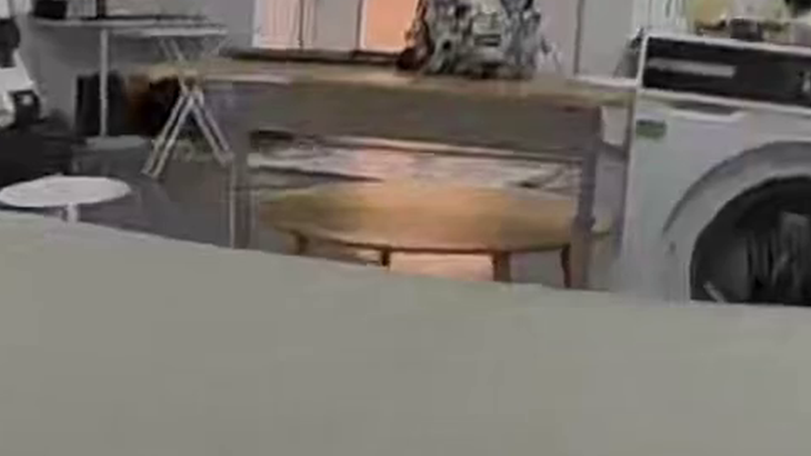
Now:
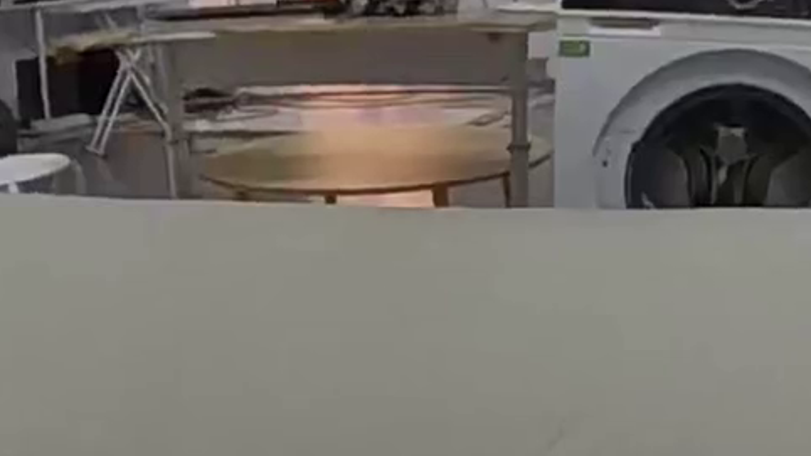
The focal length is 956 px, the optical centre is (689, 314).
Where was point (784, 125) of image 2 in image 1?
out of view
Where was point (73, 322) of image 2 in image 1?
[141, 370]
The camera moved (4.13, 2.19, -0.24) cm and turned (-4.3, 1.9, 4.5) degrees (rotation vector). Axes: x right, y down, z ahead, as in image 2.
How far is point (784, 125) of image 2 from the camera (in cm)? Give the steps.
In image 1: out of view, so can't triangulate
Estimated depth ≈ 157.0 cm
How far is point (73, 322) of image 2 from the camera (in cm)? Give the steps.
In image 1: (141, 370)
Lens distortion: too large to triangulate
Estimated depth ≈ 65.7 cm
